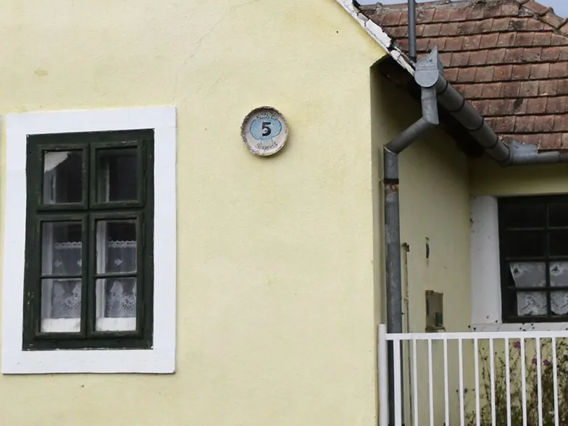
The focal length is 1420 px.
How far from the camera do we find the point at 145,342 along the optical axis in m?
10.7

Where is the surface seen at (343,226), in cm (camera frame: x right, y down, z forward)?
(43, 10, 1038)

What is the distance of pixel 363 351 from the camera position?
1028 cm

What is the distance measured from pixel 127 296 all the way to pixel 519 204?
4.36 metres

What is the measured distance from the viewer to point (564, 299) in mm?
13223

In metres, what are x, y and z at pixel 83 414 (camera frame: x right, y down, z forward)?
(-1.50, 1.50, 10.82)

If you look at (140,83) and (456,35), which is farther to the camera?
(456,35)

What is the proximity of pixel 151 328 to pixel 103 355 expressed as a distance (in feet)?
1.37

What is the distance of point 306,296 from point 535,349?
6.67 feet

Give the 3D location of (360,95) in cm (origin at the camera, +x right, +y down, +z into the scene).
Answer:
(56, -86, 1039)

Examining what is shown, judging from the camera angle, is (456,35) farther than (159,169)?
Yes

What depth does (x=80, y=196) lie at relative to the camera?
1103 cm

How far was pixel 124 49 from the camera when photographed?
1098 cm

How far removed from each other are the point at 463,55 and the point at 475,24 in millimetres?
624

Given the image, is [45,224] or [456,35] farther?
[456,35]

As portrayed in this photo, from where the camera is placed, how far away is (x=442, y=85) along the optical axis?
10290 millimetres

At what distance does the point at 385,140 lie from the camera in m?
10.8

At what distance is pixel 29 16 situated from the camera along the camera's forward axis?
36.9ft

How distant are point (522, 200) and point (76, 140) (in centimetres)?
459

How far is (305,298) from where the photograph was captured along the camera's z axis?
10434 mm

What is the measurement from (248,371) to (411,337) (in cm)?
124
